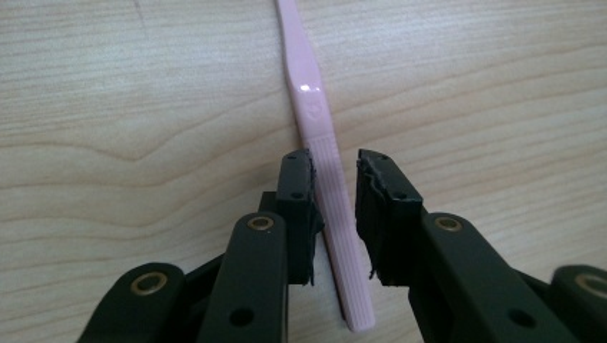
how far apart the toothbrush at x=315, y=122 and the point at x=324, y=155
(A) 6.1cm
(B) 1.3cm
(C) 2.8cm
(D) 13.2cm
B
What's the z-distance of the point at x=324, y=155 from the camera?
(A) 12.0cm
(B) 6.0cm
A
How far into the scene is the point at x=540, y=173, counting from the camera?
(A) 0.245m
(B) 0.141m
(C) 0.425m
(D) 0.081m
B
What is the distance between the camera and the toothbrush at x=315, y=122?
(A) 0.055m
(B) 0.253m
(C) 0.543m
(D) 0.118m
D
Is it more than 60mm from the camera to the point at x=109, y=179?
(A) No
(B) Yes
B
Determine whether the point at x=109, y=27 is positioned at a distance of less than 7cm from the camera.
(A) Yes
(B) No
B
